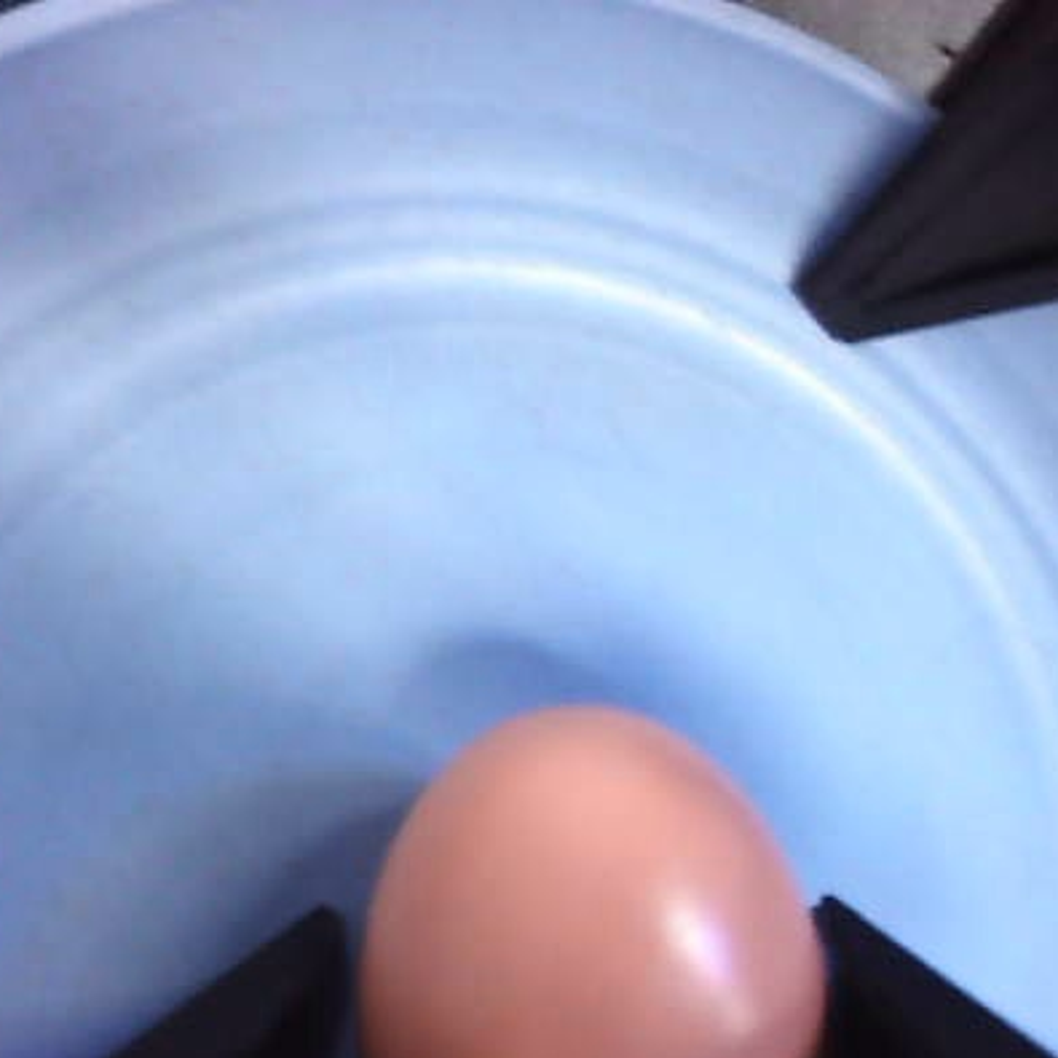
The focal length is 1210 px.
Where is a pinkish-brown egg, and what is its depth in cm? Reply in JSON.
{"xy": [593, 984], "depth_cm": 8.9}
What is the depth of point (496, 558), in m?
0.14
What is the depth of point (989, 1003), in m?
0.15
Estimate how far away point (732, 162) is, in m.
0.13
